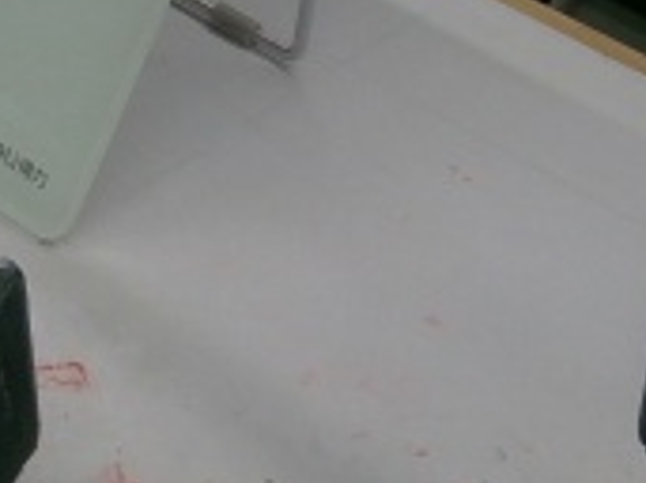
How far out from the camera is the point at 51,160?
192 mm

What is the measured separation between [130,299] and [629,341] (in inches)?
5.71

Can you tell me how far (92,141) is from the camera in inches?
7.41

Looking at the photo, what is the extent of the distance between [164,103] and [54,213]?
0.256 ft

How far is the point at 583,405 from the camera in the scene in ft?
0.71

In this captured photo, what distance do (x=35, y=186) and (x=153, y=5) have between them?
5.2cm

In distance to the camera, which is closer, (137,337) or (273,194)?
(137,337)

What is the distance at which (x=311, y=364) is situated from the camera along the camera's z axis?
0.19 m

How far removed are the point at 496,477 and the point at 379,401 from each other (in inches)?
1.23

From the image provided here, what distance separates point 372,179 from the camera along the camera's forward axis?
0.873ft

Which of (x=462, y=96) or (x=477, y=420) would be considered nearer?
(x=477, y=420)

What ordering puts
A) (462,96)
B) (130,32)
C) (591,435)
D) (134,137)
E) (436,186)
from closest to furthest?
(130,32)
(591,435)
(134,137)
(436,186)
(462,96)

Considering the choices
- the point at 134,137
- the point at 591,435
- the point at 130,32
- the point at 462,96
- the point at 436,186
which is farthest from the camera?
the point at 462,96

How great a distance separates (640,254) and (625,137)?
0.291 feet

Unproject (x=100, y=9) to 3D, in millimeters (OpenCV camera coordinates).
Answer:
(-50, -52, 184)

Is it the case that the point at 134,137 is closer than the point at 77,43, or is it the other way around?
the point at 77,43

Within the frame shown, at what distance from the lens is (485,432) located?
196mm

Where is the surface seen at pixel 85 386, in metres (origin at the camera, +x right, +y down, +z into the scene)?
(-0.050, 0.030, 0.168)

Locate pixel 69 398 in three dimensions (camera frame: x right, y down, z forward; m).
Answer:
(-0.052, 0.032, 0.164)

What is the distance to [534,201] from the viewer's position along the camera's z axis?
28.9 cm

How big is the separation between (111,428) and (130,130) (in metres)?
0.11

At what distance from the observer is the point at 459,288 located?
237mm

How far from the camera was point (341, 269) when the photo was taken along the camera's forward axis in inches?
8.87
